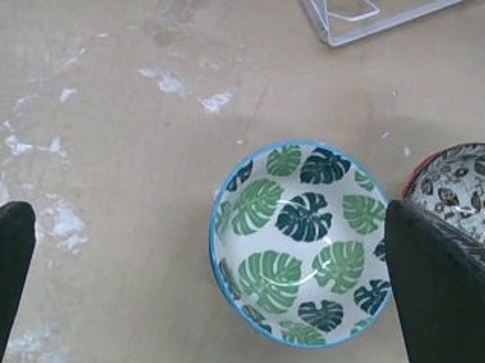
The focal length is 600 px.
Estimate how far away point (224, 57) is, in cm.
45.5
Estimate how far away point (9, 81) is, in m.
0.414
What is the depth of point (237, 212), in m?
0.386
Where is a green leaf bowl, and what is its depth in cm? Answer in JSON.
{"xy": [299, 211], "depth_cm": 40.8}
